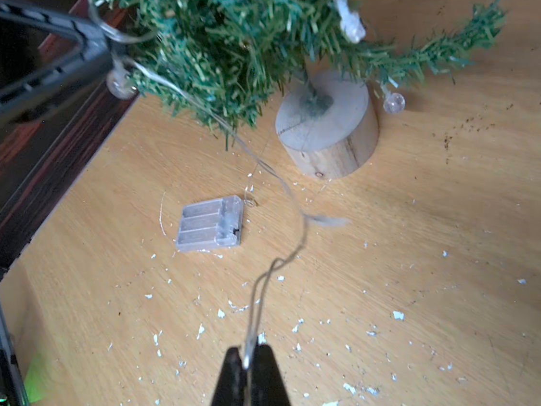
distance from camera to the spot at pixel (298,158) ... 32.9 centimeters
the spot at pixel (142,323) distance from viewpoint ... 36.4 centimeters
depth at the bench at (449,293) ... 25.7 centimeters
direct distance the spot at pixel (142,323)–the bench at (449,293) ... 30.4 centimeters
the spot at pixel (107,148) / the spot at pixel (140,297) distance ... 31.0 centimeters
